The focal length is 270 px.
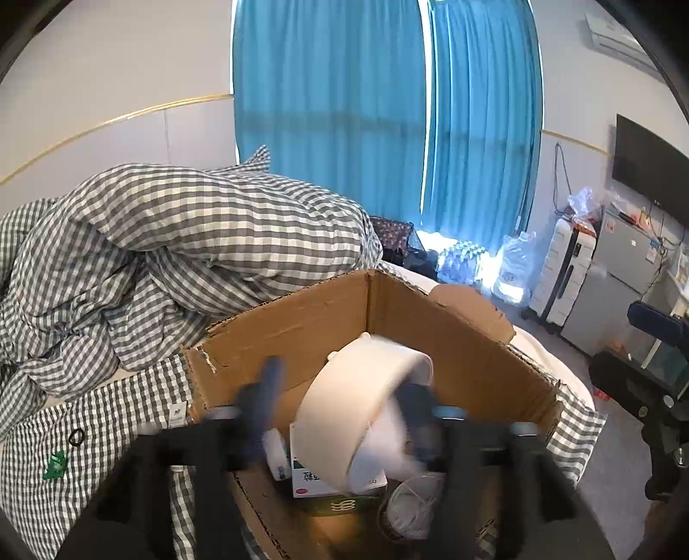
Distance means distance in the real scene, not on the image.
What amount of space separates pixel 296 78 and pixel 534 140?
5.207ft

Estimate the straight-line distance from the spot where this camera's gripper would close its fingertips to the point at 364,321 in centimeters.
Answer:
26.6

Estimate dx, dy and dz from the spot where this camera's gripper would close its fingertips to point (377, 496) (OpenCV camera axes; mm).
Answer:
(38, 147, 57)

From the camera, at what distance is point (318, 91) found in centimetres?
122.0

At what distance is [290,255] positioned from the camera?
305mm

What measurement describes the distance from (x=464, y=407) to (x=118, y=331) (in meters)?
0.56

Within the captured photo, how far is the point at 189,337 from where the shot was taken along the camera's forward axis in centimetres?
42.1

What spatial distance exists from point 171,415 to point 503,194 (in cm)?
219.6

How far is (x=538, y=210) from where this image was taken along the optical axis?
135.1 cm

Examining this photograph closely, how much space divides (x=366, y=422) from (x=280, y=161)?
1499 mm

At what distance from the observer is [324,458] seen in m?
0.10

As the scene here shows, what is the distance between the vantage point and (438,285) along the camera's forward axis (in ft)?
0.95

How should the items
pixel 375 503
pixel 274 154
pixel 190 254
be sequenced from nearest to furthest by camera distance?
pixel 375 503 < pixel 190 254 < pixel 274 154

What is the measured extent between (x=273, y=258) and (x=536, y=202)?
1887mm

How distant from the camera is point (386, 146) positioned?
171.0cm

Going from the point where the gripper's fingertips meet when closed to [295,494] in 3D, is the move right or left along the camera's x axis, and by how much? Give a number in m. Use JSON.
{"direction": "left", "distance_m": 0.031}

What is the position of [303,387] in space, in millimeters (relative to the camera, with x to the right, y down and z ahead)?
(-45, 134, 368)

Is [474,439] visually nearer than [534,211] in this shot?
Yes

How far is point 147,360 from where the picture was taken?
380 millimetres

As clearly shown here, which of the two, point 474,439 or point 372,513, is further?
point 372,513

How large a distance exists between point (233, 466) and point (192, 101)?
1.36 metres

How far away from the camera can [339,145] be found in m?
1.50

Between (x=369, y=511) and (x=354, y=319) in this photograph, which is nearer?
(x=369, y=511)

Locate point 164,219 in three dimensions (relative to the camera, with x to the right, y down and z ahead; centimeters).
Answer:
(-20.5, -9.1, 26.4)

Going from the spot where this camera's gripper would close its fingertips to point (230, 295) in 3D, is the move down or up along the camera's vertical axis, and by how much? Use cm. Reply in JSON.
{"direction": "up", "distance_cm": 3.4}

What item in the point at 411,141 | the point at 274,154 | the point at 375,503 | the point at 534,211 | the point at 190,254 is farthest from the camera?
the point at 411,141

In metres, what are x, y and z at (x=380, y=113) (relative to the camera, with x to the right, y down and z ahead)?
(0.325, -1.280, 1.537)
